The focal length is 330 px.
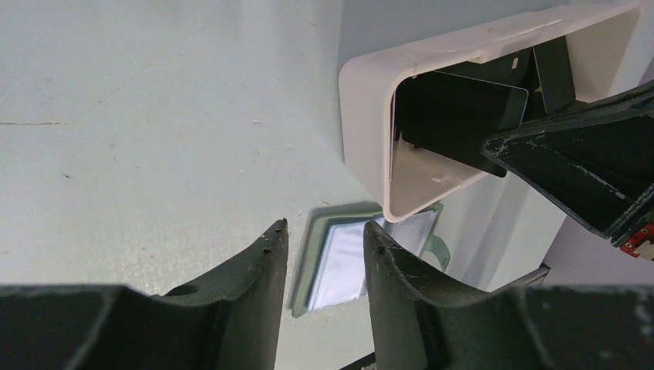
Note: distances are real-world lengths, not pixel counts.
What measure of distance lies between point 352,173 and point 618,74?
0.263 m

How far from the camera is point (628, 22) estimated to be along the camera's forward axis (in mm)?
271

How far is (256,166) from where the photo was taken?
21.1cm

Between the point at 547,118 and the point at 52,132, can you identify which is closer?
the point at 52,132

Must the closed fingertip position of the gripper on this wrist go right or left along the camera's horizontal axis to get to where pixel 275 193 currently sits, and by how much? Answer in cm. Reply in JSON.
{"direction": "left", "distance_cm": 3.5}

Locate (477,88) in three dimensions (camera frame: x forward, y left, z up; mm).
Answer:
(207, -92, 61)

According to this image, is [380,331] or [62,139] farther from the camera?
[62,139]

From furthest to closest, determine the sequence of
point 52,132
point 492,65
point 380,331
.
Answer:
point 492,65 > point 52,132 > point 380,331

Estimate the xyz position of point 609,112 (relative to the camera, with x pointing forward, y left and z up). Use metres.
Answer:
(0.153, -0.130, 0.034)

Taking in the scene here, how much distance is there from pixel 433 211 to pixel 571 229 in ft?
1.604

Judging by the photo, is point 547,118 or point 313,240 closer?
point 547,118

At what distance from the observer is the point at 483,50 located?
0.185m

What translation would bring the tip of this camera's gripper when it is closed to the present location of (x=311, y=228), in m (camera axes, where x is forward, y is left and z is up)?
(0.113, 0.013, -0.015)

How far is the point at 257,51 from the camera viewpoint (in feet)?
0.589

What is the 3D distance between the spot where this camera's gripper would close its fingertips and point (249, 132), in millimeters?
84

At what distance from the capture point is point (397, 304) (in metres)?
0.073

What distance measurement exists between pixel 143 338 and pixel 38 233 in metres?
0.174

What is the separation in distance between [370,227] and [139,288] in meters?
0.160

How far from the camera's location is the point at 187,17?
0.155 m

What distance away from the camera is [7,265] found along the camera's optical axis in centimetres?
16.1

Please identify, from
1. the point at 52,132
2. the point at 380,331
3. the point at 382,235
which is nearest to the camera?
the point at 380,331

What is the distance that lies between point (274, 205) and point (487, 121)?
0.494 ft

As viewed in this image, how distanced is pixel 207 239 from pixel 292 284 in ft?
0.312

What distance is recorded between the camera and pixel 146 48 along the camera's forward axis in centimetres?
15.2

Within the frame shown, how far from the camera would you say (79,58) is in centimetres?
14.1

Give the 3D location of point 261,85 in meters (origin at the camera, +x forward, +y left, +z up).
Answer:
(0.189, 0.039, 0.057)

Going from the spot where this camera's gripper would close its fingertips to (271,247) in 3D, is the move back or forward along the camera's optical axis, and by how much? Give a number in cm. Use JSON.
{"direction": "back", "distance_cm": 4.1}
